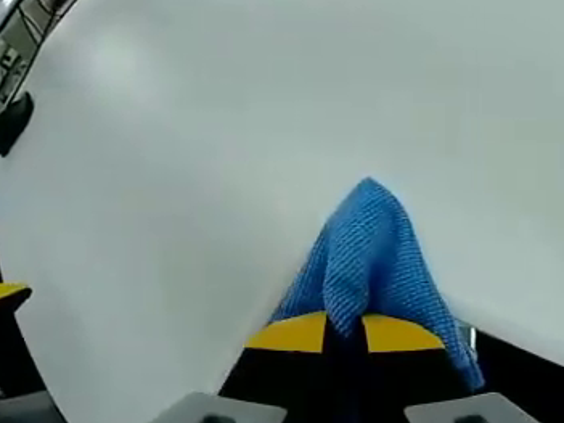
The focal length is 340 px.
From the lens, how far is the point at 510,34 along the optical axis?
0.452 ft

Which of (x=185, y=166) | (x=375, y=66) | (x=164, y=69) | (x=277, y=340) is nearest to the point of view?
(x=277, y=340)

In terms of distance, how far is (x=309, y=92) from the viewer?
0.176 meters

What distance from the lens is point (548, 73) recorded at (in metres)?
0.125

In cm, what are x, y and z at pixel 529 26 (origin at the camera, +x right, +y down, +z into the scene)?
(14.2, -10.3, 13.4)

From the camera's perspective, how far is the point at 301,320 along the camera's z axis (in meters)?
0.100

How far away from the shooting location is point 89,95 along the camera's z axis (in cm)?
27.8

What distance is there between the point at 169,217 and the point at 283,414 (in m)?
0.148

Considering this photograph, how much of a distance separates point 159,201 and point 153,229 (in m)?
0.017

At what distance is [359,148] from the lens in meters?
0.157

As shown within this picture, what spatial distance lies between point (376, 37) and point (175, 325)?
19.7cm

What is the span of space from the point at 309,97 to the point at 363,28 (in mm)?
57

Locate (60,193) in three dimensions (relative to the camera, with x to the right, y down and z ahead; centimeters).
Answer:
(-19.6, -0.7, 25.1)

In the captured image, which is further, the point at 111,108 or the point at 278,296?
the point at 111,108

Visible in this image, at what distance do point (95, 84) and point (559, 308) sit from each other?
15.22 inches

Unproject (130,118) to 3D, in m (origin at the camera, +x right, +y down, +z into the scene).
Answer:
(-0.117, -0.067, 0.233)

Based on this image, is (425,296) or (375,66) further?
(375,66)

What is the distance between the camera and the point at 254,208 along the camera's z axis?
0.558ft

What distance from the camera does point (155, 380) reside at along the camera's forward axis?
0.549 feet

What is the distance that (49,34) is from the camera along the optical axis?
46.1cm

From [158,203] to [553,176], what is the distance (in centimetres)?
21.3

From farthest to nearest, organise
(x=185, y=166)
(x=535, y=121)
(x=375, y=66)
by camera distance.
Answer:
1. (x=185, y=166)
2. (x=375, y=66)
3. (x=535, y=121)

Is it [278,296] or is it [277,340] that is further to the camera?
[278,296]
